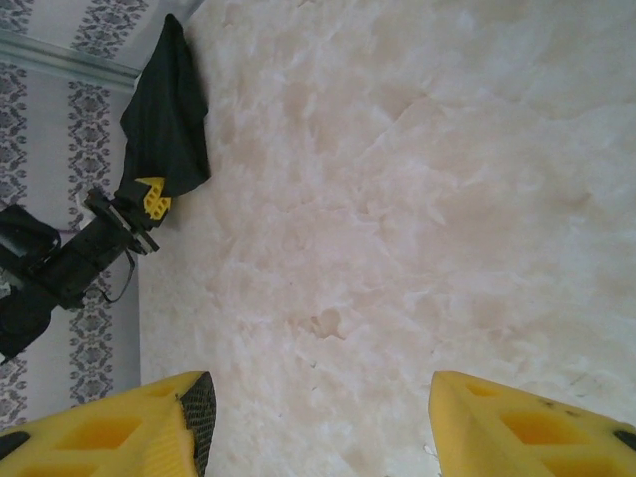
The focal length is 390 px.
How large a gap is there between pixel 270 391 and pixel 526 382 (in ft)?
0.89

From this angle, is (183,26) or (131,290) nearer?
(183,26)

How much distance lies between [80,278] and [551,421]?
0.53 meters

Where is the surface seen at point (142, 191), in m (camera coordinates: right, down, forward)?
(-0.236, -0.063, 0.528)

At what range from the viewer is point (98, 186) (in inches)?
29.63

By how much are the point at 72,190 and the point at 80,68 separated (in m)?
0.23

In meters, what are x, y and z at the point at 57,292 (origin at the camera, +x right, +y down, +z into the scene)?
(-0.306, 0.063, 0.458)

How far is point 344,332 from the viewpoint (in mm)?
338

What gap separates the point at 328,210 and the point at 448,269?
12.7 centimetres

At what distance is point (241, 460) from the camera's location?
46.0 centimetres

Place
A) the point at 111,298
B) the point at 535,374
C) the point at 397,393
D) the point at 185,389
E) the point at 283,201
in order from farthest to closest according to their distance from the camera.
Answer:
the point at 111,298 > the point at 283,201 > the point at 397,393 > the point at 535,374 > the point at 185,389

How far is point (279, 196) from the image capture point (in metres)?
0.41

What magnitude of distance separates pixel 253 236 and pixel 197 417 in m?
0.37

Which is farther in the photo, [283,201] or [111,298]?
[111,298]

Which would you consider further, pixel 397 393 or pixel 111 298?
pixel 111 298

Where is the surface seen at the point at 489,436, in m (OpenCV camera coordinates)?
(0.028, 0.032, 0.062)

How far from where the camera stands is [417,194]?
285mm

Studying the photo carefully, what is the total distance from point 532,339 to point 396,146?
0.16 m

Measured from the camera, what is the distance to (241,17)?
0.47m

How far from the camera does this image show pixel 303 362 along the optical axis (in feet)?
1.24

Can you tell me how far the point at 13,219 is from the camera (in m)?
0.45

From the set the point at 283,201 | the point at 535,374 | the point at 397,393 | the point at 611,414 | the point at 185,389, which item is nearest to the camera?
the point at 185,389

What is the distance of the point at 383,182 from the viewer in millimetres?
308
